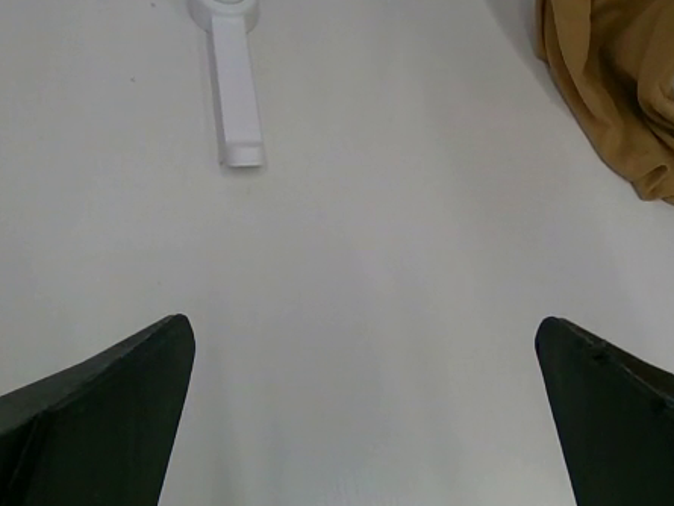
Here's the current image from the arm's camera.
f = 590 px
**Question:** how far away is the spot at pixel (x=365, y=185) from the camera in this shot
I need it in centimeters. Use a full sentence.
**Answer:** Along the camera's viewing axis, the spot at pixel (x=365, y=185) is 49.8 cm out.

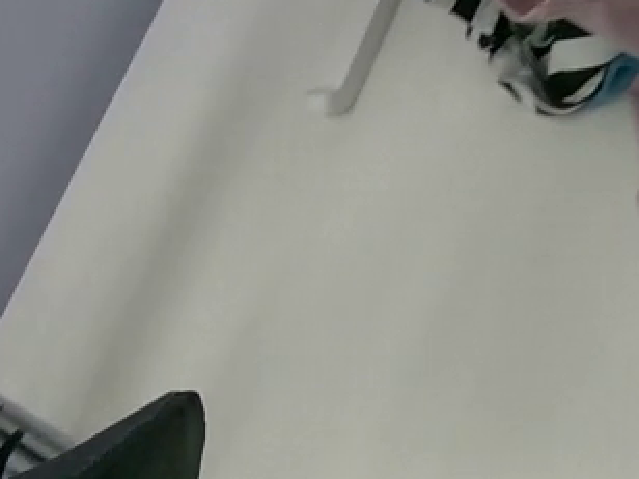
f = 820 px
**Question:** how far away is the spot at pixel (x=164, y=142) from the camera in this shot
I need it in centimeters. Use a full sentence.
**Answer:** Along the camera's viewing axis, the spot at pixel (x=164, y=142) is 82.9 cm out.

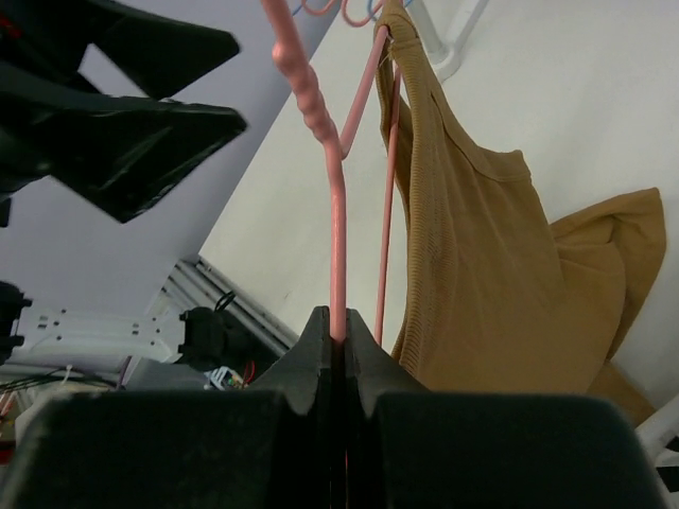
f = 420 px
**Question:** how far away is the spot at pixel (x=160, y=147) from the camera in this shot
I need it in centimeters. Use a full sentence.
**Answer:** Along the camera's viewing axis, the spot at pixel (x=160, y=147) is 21.2 cm out.

